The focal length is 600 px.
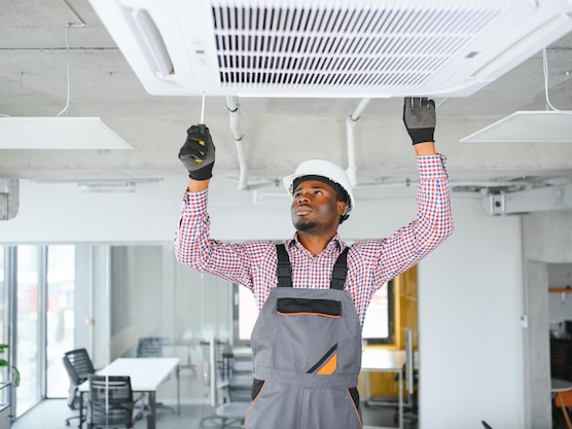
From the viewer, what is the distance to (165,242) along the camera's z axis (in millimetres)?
6185

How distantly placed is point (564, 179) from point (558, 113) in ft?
10.8

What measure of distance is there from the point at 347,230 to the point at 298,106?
7.99 feet

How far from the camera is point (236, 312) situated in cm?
632

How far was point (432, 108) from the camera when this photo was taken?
1471 mm

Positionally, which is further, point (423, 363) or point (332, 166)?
point (423, 363)

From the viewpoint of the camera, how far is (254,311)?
629 centimetres

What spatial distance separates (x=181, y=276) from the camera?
6.28 metres

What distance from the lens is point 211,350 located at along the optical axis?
6.07 metres

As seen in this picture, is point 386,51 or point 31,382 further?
point 31,382

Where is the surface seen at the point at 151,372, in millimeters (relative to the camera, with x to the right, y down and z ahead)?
(-1344, 1586, 5998)

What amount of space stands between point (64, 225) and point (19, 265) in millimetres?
910

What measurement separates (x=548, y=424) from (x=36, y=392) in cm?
543

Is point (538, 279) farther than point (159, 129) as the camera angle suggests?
Yes

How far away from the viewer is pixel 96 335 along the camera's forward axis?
20.5ft

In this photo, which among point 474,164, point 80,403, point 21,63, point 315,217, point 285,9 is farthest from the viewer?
point 80,403

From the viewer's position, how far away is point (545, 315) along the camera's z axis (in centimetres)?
608

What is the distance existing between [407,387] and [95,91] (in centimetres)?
420

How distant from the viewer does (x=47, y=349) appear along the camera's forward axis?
663 cm

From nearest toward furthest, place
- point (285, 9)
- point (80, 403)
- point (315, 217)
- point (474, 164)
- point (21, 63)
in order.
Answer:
point (285, 9), point (315, 217), point (21, 63), point (474, 164), point (80, 403)

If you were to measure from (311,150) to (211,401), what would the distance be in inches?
123

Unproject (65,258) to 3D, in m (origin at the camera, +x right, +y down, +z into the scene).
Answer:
(-2.36, 0.47, 6.41)

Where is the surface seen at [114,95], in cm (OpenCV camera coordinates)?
(-105, -73, 369)
